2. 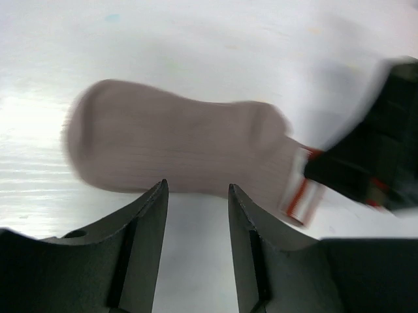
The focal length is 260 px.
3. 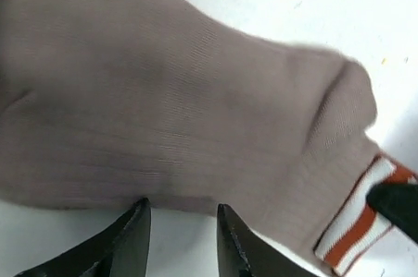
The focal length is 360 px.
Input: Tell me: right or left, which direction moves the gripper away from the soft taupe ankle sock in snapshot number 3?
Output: right
